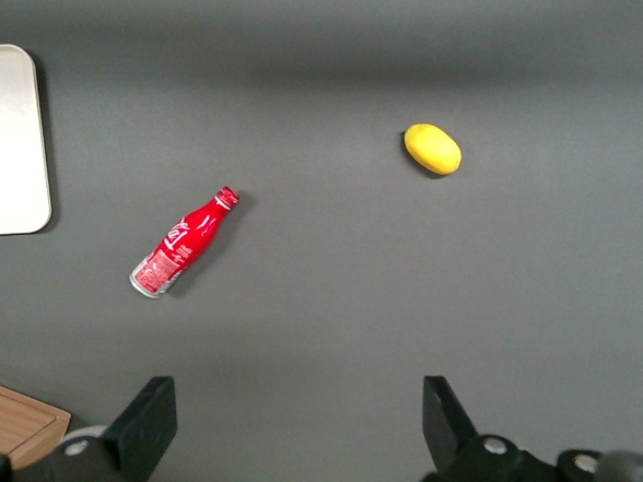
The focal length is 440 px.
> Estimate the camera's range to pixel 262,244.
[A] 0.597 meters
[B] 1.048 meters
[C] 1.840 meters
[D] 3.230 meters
[A]
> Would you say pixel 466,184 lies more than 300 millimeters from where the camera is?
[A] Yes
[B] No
[A]
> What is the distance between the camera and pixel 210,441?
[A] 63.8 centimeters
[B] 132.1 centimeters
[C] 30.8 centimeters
[A]
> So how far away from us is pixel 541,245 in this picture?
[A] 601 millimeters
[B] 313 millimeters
[A]
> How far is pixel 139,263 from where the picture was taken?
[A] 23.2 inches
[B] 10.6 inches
[A]
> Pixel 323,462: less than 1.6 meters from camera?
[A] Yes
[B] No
[A]
